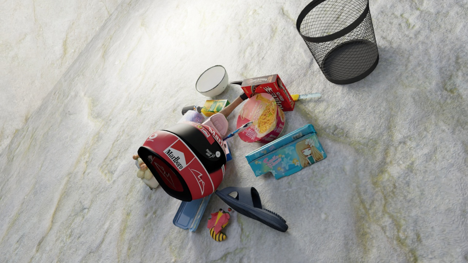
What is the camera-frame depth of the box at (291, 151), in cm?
104.2
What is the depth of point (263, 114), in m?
1.101
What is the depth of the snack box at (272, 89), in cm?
116.9
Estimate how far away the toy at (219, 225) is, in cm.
103.1
